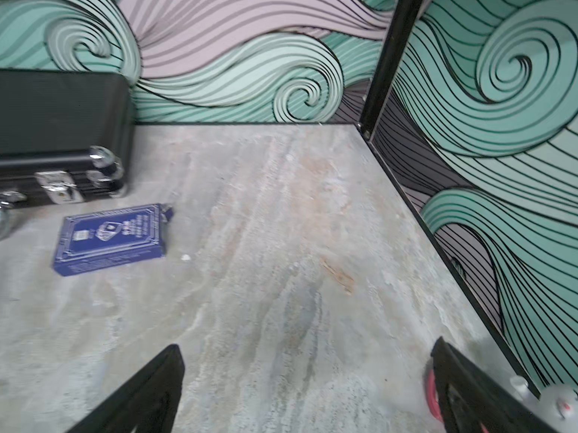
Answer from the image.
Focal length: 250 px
Of the spot at (37, 116) and the spot at (128, 95), the camera is farther from the spot at (128, 95).
The estimated depth of the spot at (136, 266) from the camera is 10.7in.
The z-distance from the camera to the spot at (406, 202) is 16.3in.
Measured from the camera, the spot at (286, 21) is 16.5in away.
Relative to the camera, the spot at (490, 404) sits at a depth of 2.5in.
Along the camera's viewing axis, the spot at (162, 294) is 10.1in out.
